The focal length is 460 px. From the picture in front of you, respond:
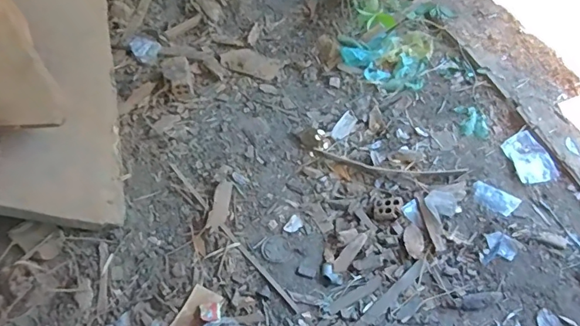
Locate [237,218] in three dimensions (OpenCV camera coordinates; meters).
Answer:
(-0.169, 0.186, 1.542)

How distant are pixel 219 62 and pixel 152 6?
58.2 centimetres

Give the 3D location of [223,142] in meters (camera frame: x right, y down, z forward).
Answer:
(-0.241, -0.076, 1.745)

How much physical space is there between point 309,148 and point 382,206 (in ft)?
1.236

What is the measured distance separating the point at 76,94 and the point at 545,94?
1746mm

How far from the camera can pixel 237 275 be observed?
1409 millimetres

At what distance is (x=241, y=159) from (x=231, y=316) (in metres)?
0.584

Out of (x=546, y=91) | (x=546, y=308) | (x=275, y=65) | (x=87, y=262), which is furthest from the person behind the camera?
(x=275, y=65)

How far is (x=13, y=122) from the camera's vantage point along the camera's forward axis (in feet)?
4.619

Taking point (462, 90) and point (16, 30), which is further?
point (462, 90)

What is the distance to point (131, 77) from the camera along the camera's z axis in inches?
79.44

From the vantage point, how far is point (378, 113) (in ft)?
6.026

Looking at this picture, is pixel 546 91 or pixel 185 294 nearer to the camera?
pixel 185 294

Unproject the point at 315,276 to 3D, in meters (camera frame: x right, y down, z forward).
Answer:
(0.082, 0.349, 1.398)

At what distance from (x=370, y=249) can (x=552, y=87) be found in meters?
1.067

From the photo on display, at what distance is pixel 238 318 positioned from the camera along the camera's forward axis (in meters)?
1.307

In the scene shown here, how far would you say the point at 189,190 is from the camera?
1613 mm

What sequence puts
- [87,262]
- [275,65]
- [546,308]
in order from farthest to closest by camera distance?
[275,65] → [87,262] → [546,308]

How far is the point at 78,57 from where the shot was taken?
1.766 m

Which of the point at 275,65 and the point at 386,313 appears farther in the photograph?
the point at 275,65

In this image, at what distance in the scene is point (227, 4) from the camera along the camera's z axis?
7.700 ft

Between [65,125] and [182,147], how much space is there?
37.2cm

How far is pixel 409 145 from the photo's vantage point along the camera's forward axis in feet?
5.622
